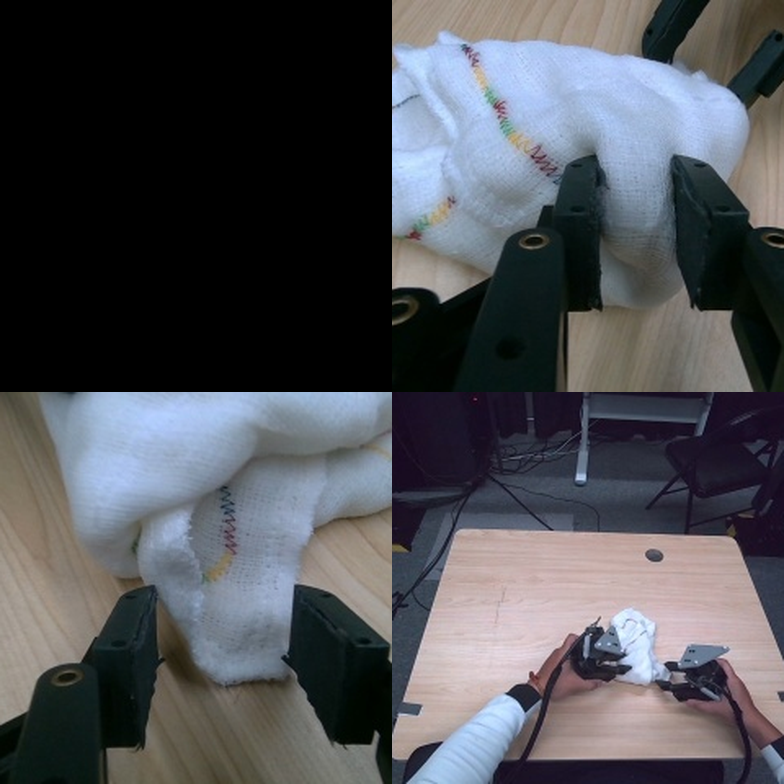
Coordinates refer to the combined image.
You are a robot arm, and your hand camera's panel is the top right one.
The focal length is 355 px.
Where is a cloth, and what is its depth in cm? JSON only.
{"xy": [512, 123], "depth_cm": 11.6}
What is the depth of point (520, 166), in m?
0.109
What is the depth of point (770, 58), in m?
0.142
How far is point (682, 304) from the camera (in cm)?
13.2
